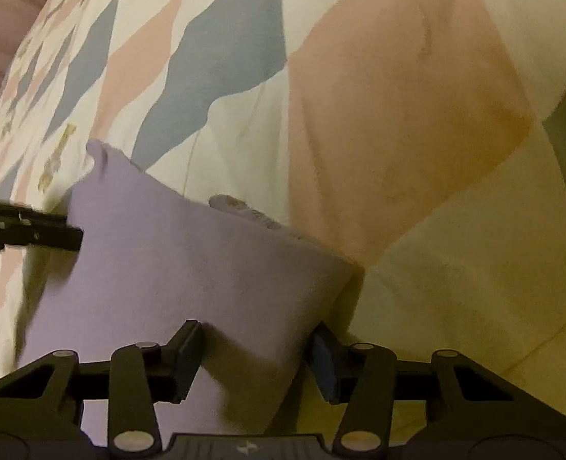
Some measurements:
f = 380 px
**When you look at this picture and think about how far things are from the camera, which would you say is nearer, the spot at (255, 227) or the spot at (69, 244)?
A: the spot at (69, 244)
B: the spot at (255, 227)**
B: the spot at (255, 227)

**When you look at this picture and think about how far things are from the camera, which would you say is nearer, the spot at (328, 303) or the spot at (322, 130)?
A: the spot at (322, 130)
B: the spot at (328, 303)**
B: the spot at (328, 303)

**When you look at this picture and think about how far things are from the camera, which would you say is nearer, the spot at (154, 97) or the spot at (9, 11)?
A: the spot at (154, 97)
B: the spot at (9, 11)**
A: the spot at (154, 97)

**Find the depth of the spot at (495, 208).
A: 24.4cm
B: 5.9cm
C: 12.0cm**
C: 12.0cm

